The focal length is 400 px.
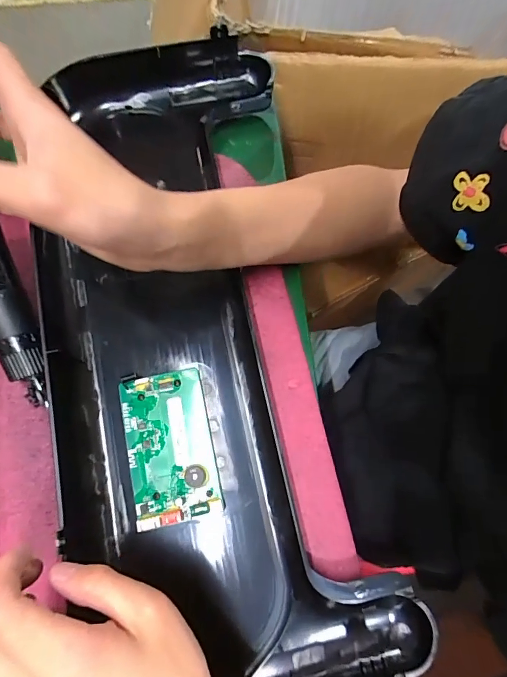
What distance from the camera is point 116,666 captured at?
17.2cm

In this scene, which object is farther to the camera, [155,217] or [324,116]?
[324,116]

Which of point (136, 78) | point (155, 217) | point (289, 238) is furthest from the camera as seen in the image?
point (136, 78)

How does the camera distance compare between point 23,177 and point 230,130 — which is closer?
point 23,177

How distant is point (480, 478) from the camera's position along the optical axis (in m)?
0.339

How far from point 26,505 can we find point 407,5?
2.607 feet

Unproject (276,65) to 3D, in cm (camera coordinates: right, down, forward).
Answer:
(2.4, -26.5, 41.1)

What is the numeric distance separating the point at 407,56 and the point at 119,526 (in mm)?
481

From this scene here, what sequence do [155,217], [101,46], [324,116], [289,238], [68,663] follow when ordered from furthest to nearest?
[101,46]
[324,116]
[289,238]
[155,217]
[68,663]

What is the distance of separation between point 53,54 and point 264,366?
2077 mm

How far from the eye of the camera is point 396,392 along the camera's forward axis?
1.397 feet

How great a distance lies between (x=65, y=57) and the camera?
5.947 ft

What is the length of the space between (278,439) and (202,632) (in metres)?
0.136

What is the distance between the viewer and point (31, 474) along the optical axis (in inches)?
11.47

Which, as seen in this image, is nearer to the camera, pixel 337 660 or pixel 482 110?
pixel 337 660

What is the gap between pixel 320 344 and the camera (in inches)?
22.72

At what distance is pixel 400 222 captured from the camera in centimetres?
34.7

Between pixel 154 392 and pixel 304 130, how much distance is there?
0.342m

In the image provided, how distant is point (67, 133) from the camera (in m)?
0.214

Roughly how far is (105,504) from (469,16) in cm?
80.6

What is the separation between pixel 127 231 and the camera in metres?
0.215

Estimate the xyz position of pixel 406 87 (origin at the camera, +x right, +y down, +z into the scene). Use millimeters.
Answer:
(154, -247, 408)

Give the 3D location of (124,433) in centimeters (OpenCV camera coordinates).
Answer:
(-9.4, 7.1, 29.1)
